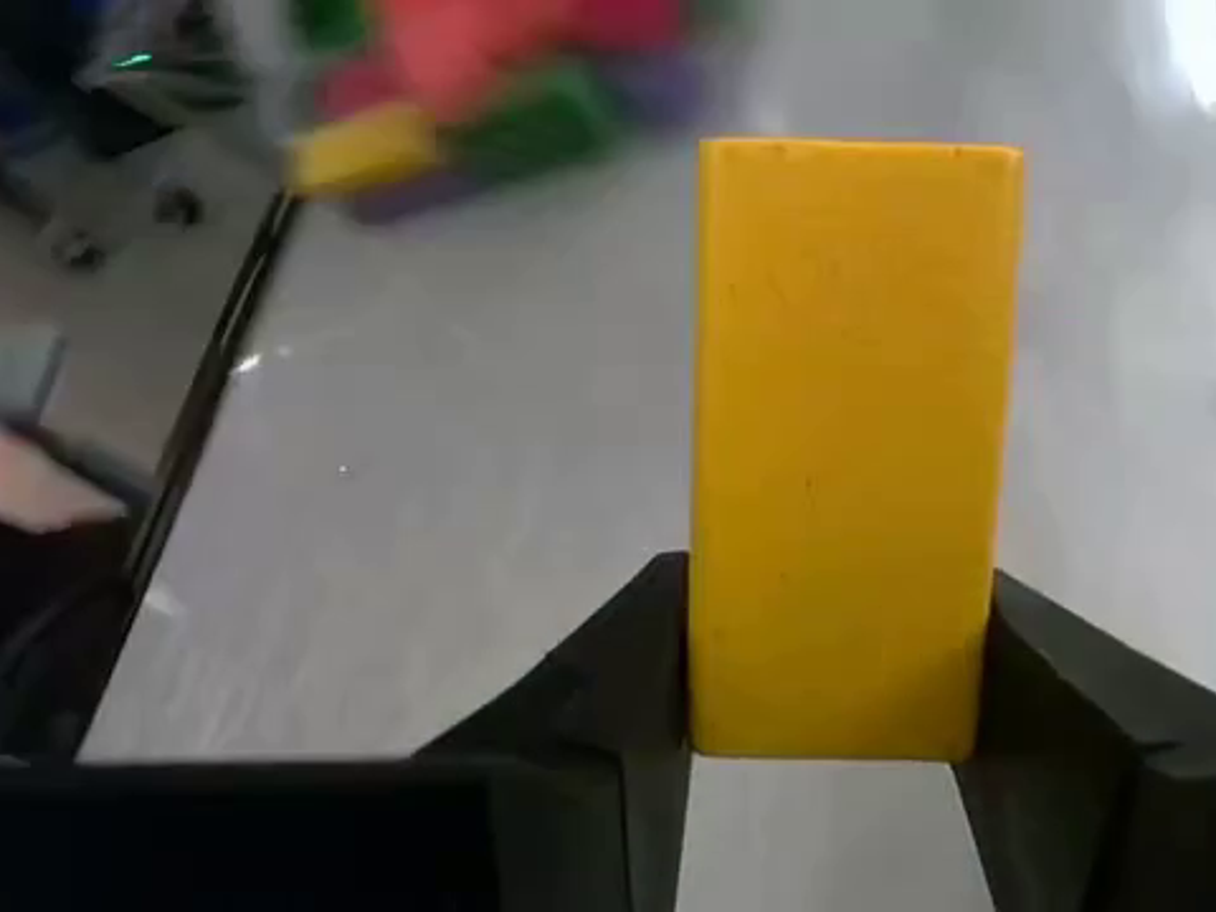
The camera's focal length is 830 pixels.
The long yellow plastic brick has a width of 1.1 inches.
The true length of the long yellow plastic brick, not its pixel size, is 2.3 inches.
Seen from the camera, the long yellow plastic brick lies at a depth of 3.0 inches.
